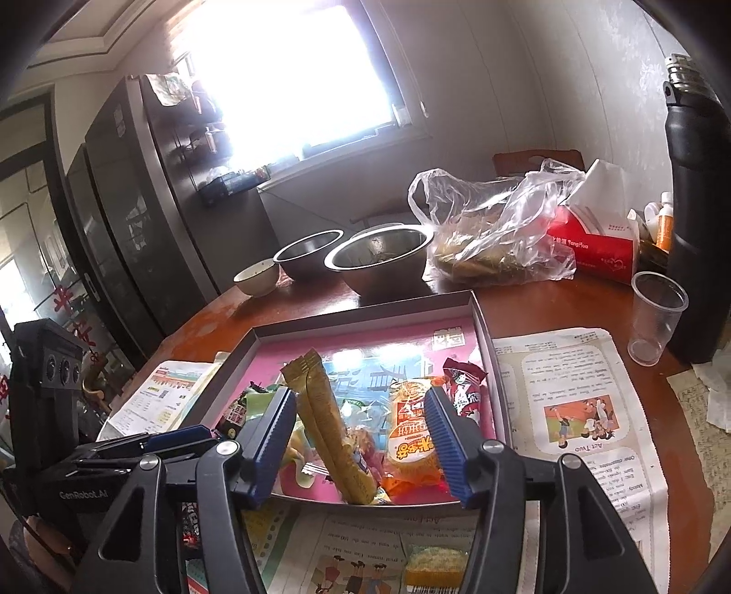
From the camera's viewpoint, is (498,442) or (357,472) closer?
(498,442)

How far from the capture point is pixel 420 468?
0.155 metres

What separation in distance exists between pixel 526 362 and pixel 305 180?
135.9 centimetres

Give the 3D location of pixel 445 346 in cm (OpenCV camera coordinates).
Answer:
(8.5, 2.7, 28.0)

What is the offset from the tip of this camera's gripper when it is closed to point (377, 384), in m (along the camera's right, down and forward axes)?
(0.013, 0.025, 0.137)

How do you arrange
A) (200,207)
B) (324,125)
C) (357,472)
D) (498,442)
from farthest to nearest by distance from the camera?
(324,125) → (200,207) → (357,472) → (498,442)

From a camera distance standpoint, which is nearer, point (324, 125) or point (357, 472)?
point (357, 472)

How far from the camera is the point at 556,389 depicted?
7.72 inches

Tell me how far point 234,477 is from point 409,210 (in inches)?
53.38

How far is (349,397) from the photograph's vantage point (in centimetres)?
26.1

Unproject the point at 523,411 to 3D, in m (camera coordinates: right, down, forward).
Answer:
(0.132, 0.075, 0.194)

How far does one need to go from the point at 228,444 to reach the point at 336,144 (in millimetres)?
1469

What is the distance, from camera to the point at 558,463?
2.52 inches

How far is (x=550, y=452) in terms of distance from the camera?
0.156 metres

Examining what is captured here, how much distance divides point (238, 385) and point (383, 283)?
239mm

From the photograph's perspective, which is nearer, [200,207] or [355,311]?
[355,311]

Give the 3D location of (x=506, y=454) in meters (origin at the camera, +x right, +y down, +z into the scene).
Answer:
(0.044, 0.041, 0.071)

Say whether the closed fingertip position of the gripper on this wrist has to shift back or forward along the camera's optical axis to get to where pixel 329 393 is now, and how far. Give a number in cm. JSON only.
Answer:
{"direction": "forward", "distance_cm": 3.4}

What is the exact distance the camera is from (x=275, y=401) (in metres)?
0.108

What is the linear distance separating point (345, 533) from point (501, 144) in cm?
144.0

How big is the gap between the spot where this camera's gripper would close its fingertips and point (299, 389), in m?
0.054

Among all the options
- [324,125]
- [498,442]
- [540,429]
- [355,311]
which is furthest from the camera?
[324,125]

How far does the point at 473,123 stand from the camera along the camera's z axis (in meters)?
0.974

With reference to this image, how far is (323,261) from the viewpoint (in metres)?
0.562

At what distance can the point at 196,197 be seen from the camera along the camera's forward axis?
0.908 m

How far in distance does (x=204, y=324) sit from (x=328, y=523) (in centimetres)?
56.6

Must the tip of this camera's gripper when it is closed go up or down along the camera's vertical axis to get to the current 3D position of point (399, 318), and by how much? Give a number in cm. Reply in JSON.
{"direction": "up", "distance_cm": 3.9}
